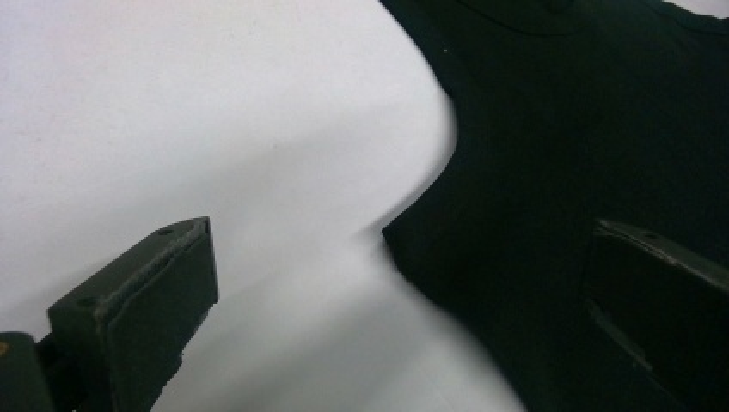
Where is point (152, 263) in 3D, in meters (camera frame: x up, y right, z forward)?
(-0.010, -0.038, 0.066)

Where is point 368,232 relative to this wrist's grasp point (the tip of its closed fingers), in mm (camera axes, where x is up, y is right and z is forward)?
(-2, -8, 23)

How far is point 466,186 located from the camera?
15.3cm

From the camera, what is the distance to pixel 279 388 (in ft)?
0.349

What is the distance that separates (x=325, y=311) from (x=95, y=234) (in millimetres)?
75

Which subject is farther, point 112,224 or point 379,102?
point 379,102

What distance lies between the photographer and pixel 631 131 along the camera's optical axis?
19.9 cm

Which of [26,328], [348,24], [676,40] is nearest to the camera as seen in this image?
[26,328]

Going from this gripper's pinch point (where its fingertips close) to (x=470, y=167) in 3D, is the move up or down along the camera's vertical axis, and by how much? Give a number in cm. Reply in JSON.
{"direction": "up", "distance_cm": 2.4}

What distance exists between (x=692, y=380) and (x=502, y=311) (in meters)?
0.067

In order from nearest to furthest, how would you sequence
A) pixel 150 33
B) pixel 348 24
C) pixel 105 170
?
pixel 105 170, pixel 150 33, pixel 348 24

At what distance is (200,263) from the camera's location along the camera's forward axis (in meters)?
0.083

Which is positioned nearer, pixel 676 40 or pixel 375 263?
pixel 375 263

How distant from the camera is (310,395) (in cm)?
10.7

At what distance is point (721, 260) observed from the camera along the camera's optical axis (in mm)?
167

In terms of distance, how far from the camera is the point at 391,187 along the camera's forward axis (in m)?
0.148

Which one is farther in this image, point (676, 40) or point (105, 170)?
point (676, 40)

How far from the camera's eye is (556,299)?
0.138 meters

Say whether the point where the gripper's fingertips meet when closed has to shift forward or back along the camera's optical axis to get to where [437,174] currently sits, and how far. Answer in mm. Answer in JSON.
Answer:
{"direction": "forward", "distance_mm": 43}

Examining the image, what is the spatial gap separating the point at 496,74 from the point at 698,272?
0.153 meters

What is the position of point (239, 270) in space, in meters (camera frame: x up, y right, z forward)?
(-0.021, -0.040, 0.119)

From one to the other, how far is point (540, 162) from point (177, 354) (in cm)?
16.1

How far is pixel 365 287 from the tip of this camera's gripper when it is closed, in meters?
0.025

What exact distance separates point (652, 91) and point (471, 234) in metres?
0.174

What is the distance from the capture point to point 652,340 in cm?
7.1

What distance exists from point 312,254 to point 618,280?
0.284ft

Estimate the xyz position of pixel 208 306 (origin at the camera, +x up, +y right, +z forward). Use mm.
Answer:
(-24, -37, 87)
